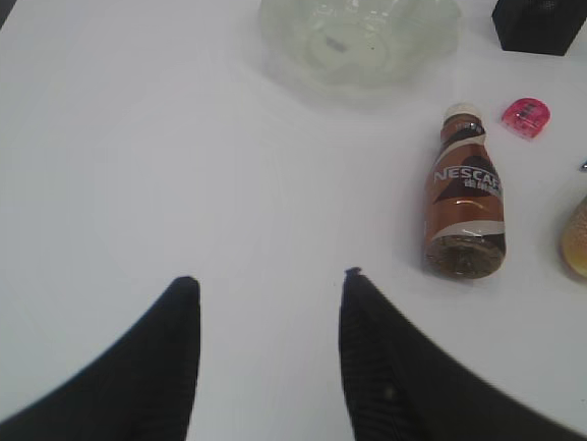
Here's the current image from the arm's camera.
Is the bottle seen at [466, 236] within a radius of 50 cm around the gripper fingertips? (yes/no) Yes.
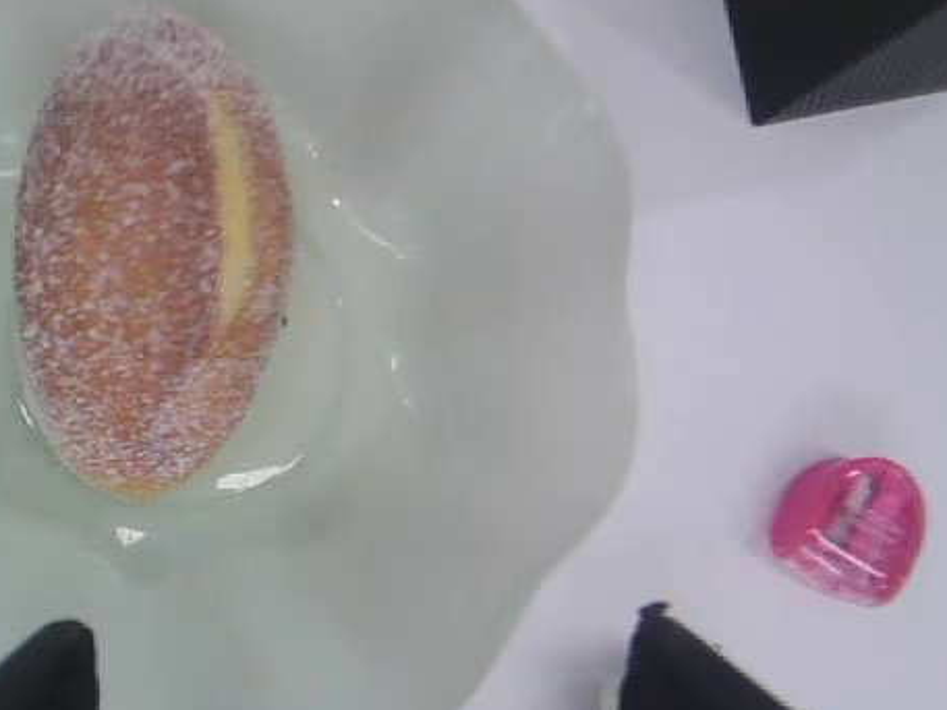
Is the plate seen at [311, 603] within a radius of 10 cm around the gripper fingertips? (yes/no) No.
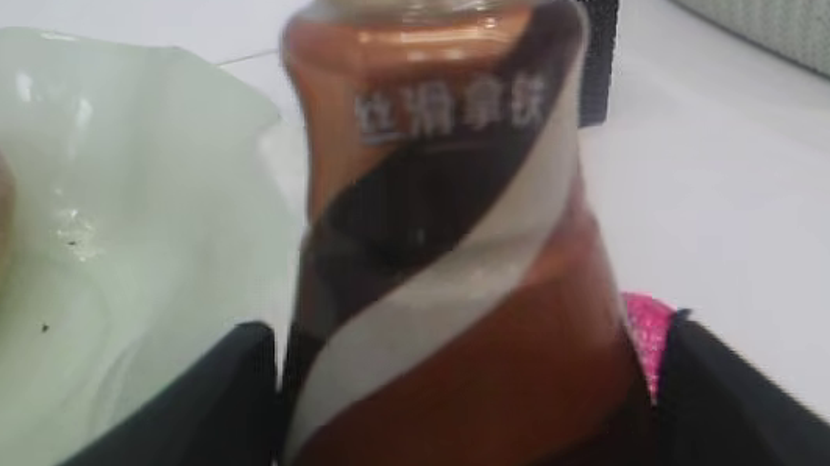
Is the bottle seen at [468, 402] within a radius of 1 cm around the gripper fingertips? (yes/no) No.
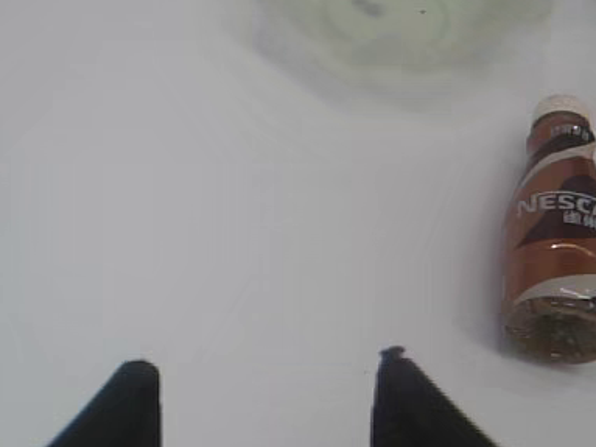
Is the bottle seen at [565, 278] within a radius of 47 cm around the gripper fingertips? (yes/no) Yes.
